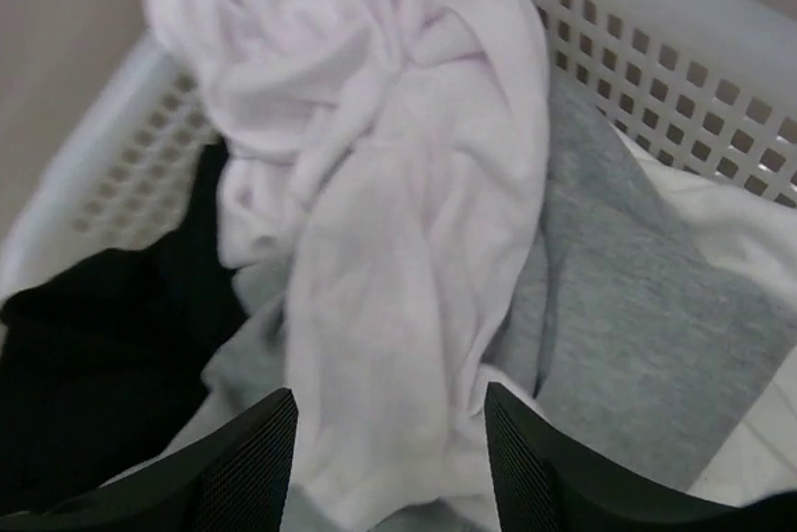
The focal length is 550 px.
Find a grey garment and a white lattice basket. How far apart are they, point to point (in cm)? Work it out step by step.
Grey garment: at (628, 337), depth ~ 18.3 cm
White lattice basket: at (662, 85), depth ~ 16.7 cm
Difference across the image ~ 7.8 cm
Depth difference = 18.3 - 16.7 = 1.6 cm
Straight-line distance = sqrt(difference across the image**2 + depth difference**2) = sqrt(7.8**2 + 1.6**2) = 8.0 cm
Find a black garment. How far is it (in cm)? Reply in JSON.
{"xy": [86, 365], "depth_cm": 20.8}
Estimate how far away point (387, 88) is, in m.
0.184
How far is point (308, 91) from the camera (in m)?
0.206
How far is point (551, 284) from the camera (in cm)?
18.1
